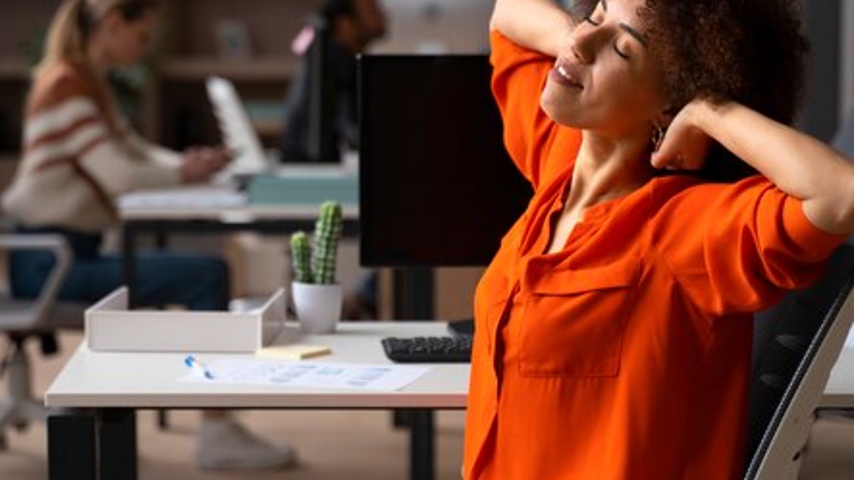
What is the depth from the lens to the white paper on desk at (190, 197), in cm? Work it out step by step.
Edge pixels: (118, 198), (246, 197)
True span across the view ≈ 31.1 cm
Apparent span = √((246 − 118)² + (198 − 197)²) = 128 px
Focal length ≈ 1980 px
Depth = focal length × true span / apparent span = 1980 × 31.1 / 128 = 481.1 cm
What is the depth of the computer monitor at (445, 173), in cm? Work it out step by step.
Edge pixels: (445, 55), (445, 267)
True span across the view ≈ 33.0 cm
Apparent span = 267 − 55 = 212 px
Depth = focal length × true span / apparent span = 1980 × 33.0 / 212 = 308.2 cm
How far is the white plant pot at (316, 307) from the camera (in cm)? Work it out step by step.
Edge pixels: (316, 283), (316, 334)
True span across the view ≈ 7.6 cm
Apparent span = 334 − 283 = 51 px
Depth = focal length × true span / apparent span = 1980 × 7.6 / 51 = 295.1 cm
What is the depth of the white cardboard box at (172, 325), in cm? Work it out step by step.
Edge pixels: (84, 319), (285, 319)
True span across the view ≈ 28.4 cm
Apparent span = 285 − 84 = 201 px
Depth = focal length × true span / apparent span = 1980 × 28.4 / 201 = 279.8 cm
